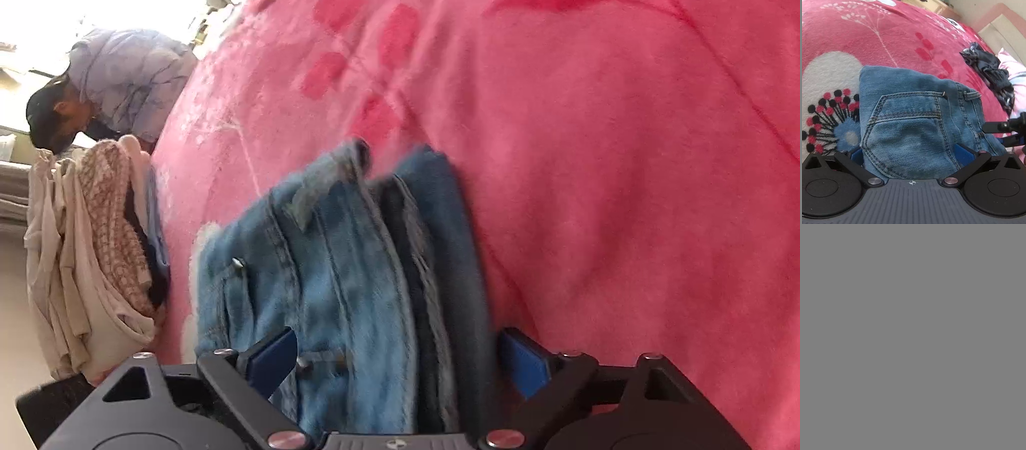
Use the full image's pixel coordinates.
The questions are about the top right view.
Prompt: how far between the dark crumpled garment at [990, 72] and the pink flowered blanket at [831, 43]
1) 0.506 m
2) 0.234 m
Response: 1)

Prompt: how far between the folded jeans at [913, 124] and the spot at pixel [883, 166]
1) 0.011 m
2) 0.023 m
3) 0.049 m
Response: 3)

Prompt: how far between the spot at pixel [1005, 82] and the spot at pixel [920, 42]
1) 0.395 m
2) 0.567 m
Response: 1)

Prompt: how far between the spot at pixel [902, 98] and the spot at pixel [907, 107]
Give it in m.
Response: 0.012 m.

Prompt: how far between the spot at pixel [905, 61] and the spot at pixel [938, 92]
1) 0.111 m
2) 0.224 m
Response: 1)

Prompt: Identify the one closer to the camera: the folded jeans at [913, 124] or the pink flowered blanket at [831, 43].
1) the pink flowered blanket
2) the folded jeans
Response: 2)

